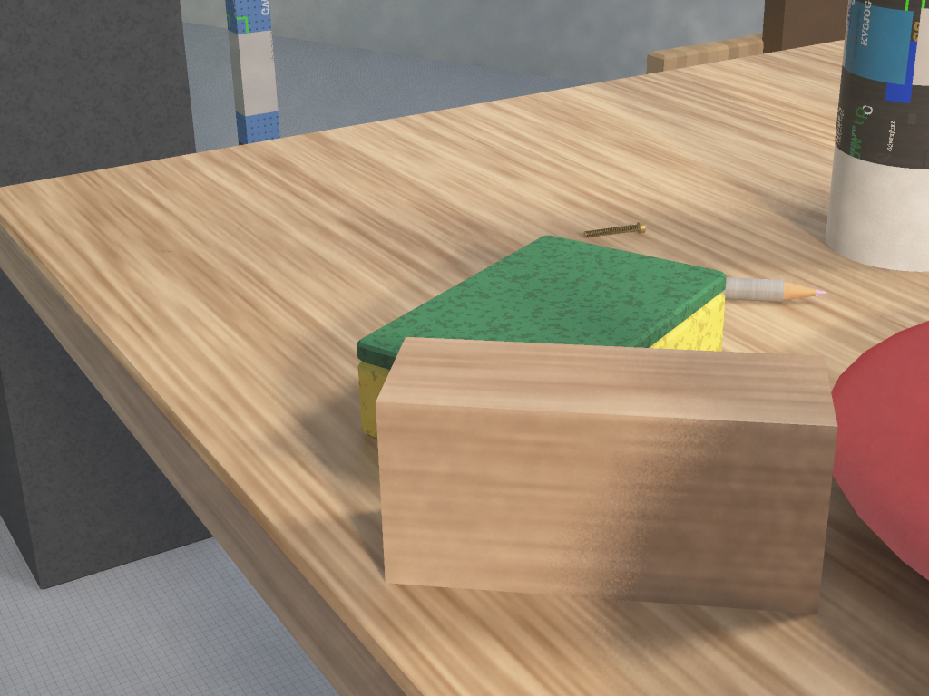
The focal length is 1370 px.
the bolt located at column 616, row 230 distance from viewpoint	55.3 cm
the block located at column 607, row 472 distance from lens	31.4 cm
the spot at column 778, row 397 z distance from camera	31.4 cm
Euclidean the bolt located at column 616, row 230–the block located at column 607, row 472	25.2 cm
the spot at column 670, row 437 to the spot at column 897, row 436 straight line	9.5 cm
